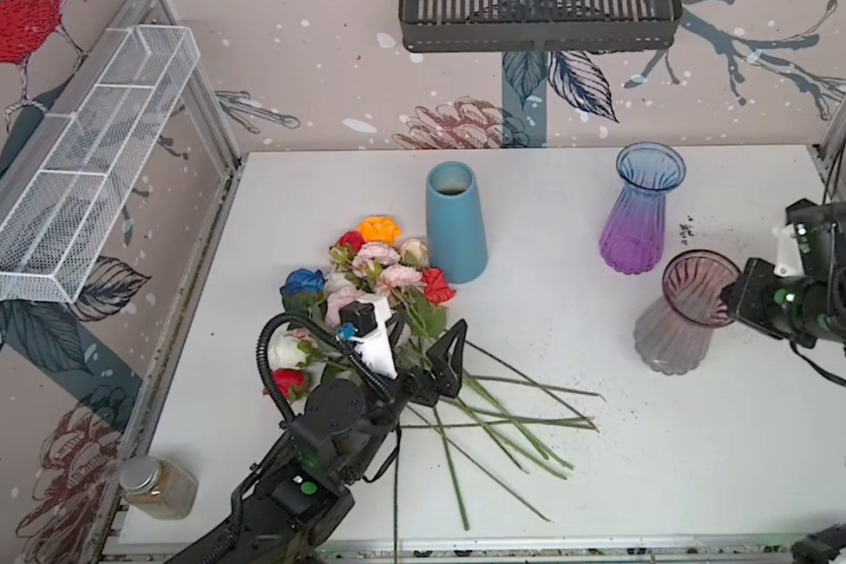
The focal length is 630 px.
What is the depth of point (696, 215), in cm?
114.4
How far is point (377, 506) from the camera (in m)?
0.83
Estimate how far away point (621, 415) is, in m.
0.91
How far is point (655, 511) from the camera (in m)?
0.83
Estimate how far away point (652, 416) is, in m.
0.90
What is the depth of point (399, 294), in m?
0.95
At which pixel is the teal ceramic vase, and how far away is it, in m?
(459, 232), 0.933 m
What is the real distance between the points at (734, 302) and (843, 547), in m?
0.28
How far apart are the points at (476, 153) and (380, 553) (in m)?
0.74
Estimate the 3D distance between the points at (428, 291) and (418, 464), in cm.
25.3
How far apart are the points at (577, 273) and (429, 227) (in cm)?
27.7
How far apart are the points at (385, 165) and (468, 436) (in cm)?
59.1
